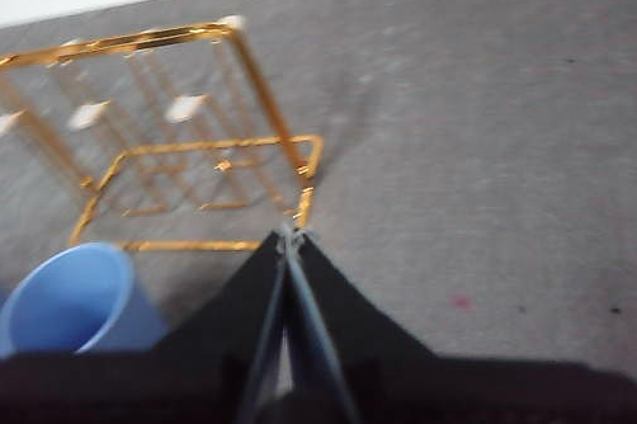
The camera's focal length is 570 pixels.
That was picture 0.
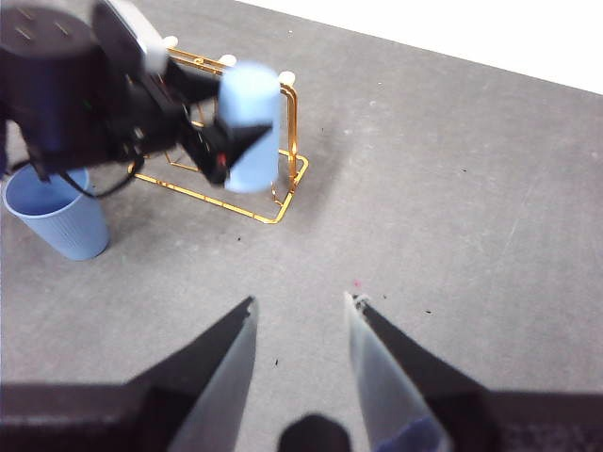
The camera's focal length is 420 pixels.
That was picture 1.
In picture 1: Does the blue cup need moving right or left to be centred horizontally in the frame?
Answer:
right
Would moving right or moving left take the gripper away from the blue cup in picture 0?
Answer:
right
